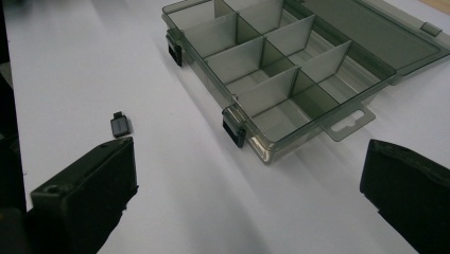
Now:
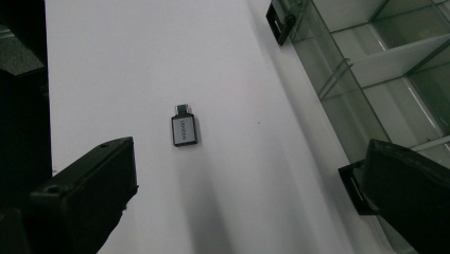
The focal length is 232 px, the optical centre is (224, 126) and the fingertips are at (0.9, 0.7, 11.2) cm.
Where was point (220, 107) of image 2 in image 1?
[144, 109]
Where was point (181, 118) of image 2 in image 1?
[117, 119]
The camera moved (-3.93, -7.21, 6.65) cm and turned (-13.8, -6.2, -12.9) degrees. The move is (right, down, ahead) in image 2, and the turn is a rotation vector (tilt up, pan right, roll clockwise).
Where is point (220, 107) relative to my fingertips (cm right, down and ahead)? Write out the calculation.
Same point in image 1: (144, 109)
Lens distortion: small
Without the rotation = (144, 109) rotated by (13.8, 6.2, 12.9) degrees = (180, 37)
Parallax in y = 37 - 107 = -70 px
Pixels from centre = 37 - 126 = -89 px
Depth = (focal length * move down - pixels from centre * move ahead) / parallax = (232 * (-7.21) - (-89) * 6.65) / (-70) = (-1672.72 - (-591.85)) / (-70) = -1080.87 / (-70) = 15.4 cm
Right of the camera = (x - centre x) * depth / focal length = (220 - 224) * 15.4 / 232 = -0.3 cm
Down from the camera = (y - centre y) * depth / focal length = (107 - 126) * 15.4 / 232 = -1.3 cm
Offset = (right, down, depth) - fingertips = (-0.3, -1.3, 15.4) - (0.9, 0.7, 11.2) = (-1.2, -2.0, 4.2) cm
Between the fingers? no
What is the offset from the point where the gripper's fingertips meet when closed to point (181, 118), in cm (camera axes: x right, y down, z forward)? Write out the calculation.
Same point in image 1: (117, 119)
Lens distortion: small
Without the rotation = (117, 119) rotated by (13.8, 6.2, 12.9) degrees = (152, 42)
Parallax in y = 42 - 118 = -76 px
Pixels from centre = 42 - 126 = -84 px
Depth = (focal length * move down - pixels from centre * move ahead) / parallax = (232 * (-7.21) - (-84) * 6.65) / (-76) = (-1672.72 - (-558.6)) / (-76) = -1114.12 / (-76) = 14.7 cm
Right of the camera = (x - centre x) * depth / focal length = (181 - 224) * 14.7 / 232 = -2.7 cm
Down from the camera = (y - centre y) * depth / focal length = (118 - 126) * 14.7 / 232 = -0.5 cm
Offset = (right, down, depth) - fingertips = (-2.7, -0.5, 14.7) - (0.9, 0.7, 11.2) = (-3.6, -1.2, 3.5) cm
Between the fingers? no
